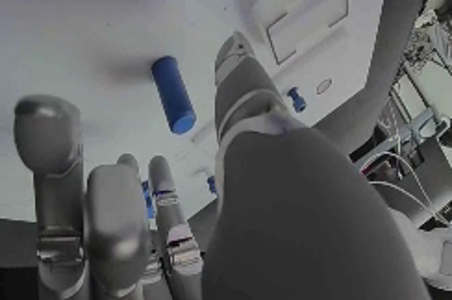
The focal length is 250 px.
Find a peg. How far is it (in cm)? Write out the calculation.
Position in the image: (171, 95)
Opposite edges: (161, 58), (185, 131)
Size in the image = sqrt((185 - 161)**2 + (131 - 58)**2) = 77 px
True size ~ 3.8 cm
Distance from the camera = focal length * true size / size in the image = 250 * 3.8 / 77 = 12.3 cm
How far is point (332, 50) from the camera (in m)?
0.22
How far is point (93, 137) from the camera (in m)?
0.15
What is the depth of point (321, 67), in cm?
23.4
